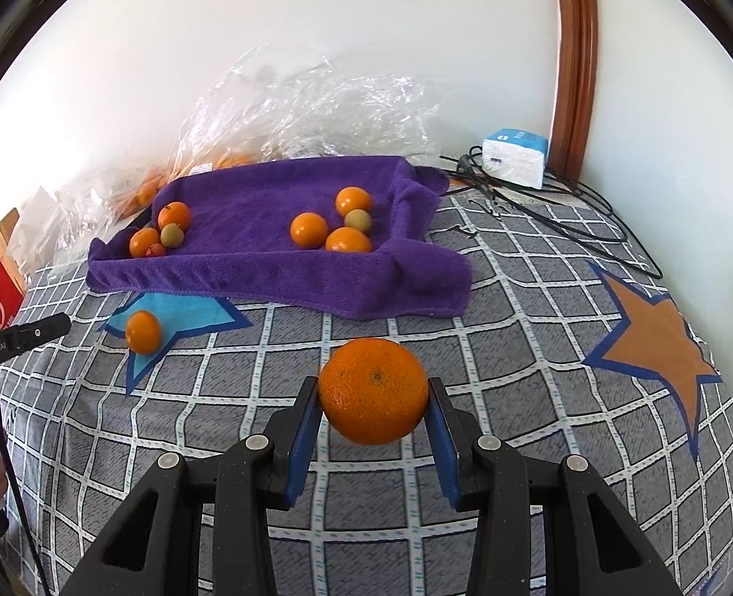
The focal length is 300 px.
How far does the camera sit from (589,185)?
1.367ft

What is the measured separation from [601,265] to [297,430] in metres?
0.291

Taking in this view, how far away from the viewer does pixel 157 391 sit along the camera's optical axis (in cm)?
16.2

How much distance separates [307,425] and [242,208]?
0.309 m

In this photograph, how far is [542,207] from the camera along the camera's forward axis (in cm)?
31.0

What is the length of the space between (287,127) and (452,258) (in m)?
0.363

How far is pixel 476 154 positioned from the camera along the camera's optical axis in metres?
0.444

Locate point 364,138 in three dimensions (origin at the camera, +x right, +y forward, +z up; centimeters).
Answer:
(-0.4, 40.1, 23.4)

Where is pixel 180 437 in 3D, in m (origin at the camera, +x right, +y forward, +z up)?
(-0.108, 0.138, -0.079)

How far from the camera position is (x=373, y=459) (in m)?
0.133

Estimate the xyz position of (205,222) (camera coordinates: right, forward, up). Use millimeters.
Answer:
(-189, 311, 90)

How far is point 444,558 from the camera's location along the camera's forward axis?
9.1cm

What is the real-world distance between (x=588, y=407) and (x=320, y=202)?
307 millimetres

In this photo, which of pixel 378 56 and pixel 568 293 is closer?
pixel 568 293

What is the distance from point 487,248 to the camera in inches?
9.08

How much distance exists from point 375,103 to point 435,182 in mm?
159

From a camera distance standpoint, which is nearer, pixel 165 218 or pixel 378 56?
pixel 165 218

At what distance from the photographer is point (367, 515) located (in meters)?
0.109

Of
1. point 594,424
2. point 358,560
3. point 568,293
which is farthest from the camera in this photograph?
point 568,293

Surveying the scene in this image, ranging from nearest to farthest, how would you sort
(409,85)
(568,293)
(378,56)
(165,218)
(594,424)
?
(594,424) < (568,293) < (165,218) < (409,85) < (378,56)

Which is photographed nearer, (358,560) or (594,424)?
(358,560)

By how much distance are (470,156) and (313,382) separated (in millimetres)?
424

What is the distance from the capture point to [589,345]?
0.162m
